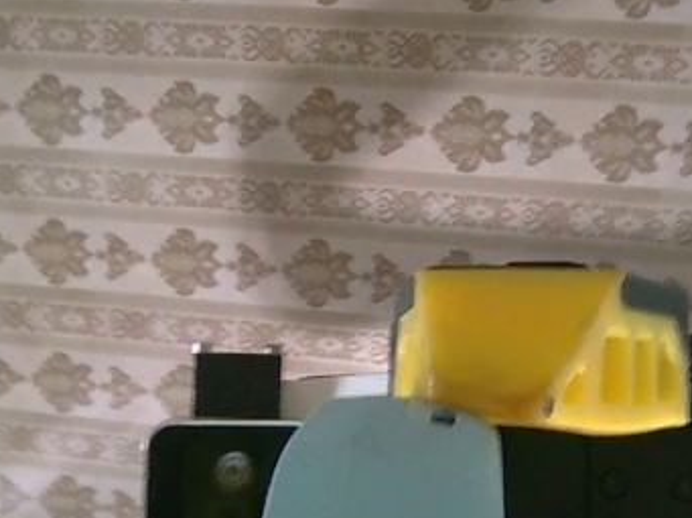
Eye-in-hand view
Can you tell me which is farther away, the spot at pixel (191,332) or the spot at pixel (557,51)? Tell me briefly.

Farther: the spot at pixel (191,332)

Can you tell me which is farther away, the spot at pixel (682,17) or the spot at pixel (195,348)? Tell me briefly.

Farther: the spot at pixel (195,348)

Depth reading at the spot at pixel (540,163)? Answer in centimeters. Roughly is fine. Tell me briefly.

Around 71 centimeters.

